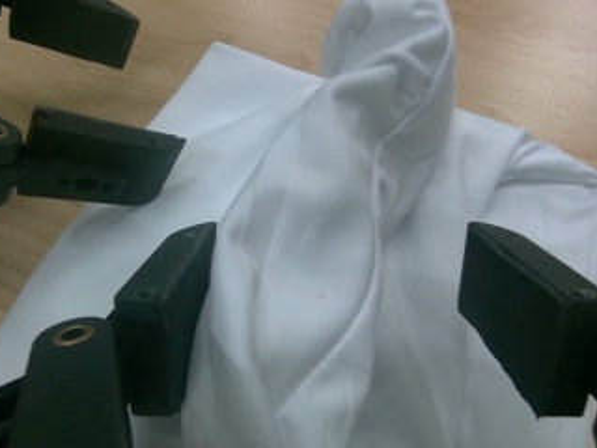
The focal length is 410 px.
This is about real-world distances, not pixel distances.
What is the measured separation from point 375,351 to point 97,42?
0.510 feet

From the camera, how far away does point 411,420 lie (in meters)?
0.11

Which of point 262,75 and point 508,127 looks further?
point 262,75

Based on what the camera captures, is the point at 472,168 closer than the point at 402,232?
No

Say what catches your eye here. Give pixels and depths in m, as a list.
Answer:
- white cloth [351, 271]: 0.082 m

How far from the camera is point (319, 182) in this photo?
8.4cm

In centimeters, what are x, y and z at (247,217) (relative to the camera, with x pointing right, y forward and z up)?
(-1.1, 8.5, 0.1)

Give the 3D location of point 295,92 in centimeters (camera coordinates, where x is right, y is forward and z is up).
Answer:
(-0.1, 16.5, 5.4)

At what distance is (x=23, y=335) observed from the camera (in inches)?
4.57

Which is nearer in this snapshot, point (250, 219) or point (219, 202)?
point (250, 219)

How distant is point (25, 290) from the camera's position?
140 mm

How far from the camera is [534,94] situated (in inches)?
6.47

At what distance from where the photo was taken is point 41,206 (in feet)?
0.52

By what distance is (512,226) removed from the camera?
13.4cm

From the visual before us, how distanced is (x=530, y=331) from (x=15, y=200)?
180 millimetres

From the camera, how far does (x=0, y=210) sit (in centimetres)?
16.0

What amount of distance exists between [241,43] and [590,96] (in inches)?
6.05

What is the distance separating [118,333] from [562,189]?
0.15 m
